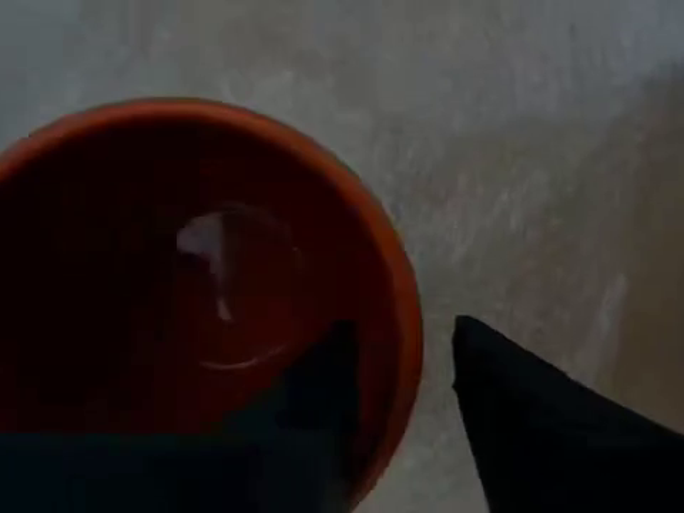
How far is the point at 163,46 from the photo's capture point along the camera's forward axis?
0.202 m

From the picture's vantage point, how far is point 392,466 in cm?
18.8

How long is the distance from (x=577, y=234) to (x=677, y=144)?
0.078 meters

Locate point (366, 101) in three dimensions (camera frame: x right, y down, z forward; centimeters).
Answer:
(1.1, -7.1, 21.1)

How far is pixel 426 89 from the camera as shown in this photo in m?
0.216

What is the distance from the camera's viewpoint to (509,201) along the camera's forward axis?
0.213m

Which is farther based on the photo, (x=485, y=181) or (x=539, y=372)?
(x=485, y=181)

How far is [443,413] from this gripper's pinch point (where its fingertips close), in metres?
0.102

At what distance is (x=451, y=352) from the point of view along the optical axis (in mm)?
198

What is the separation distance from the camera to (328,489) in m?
0.061

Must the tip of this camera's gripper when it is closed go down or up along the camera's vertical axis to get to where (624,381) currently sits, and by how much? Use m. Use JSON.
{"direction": "down", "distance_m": 0.039}

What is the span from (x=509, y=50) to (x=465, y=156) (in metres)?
0.062

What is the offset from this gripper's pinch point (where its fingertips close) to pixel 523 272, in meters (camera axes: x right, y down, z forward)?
(0.068, -0.011, 0.100)

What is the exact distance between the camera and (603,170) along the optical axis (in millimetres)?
222

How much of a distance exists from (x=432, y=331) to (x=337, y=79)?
12.1 cm

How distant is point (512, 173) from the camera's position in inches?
8.48

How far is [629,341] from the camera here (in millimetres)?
210

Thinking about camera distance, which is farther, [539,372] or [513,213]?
[513,213]

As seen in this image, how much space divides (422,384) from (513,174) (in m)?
0.106

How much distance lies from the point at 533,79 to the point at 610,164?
0.057 meters

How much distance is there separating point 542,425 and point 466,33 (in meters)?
0.211

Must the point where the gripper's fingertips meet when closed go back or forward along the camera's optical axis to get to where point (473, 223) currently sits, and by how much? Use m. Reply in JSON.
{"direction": "forward", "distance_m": 0.100}

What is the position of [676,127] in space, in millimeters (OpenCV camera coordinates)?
(173, -67, 231)

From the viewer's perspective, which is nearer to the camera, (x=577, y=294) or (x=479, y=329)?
(x=479, y=329)

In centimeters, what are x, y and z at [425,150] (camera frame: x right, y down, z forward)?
(3.8, -4.9, 21.1)
